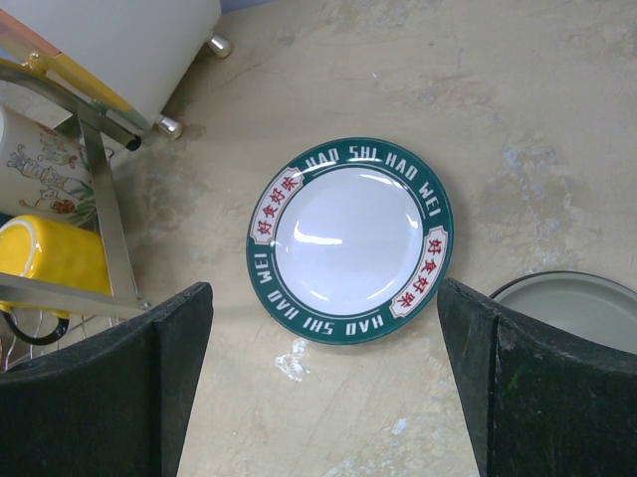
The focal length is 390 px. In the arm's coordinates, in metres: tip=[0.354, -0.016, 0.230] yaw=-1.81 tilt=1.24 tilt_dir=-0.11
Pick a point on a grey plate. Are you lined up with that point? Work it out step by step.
Grey plate: pixel (591, 307)
Spot straight below the gripper: (410, 334)
Error right in the picture ≈ 0.137 m
Error up in the picture ≈ 0.014 m
Picture right, in the arm's axes = (cos(yaw), sin(yaw)) = (cos(-1.81), sin(-1.81)) = (-0.237, -0.972)
Picture up, in the arm's axes = (-sin(yaw), cos(yaw)) = (0.972, -0.237)
Move = error right · picture right + error up · picture up = 0.137 · (-0.237, -0.972) + 0.014 · (0.972, -0.237) = (-0.019, -0.136) m
New position = tip + move = (0.354, -0.016) + (-0.019, -0.136) = (0.335, -0.152) m
Length of the move = √((-0.019)² + (-0.136)²) = 0.137 m
Lined up (within 0.02 m)? 0.137 ≥ 0.02, so no
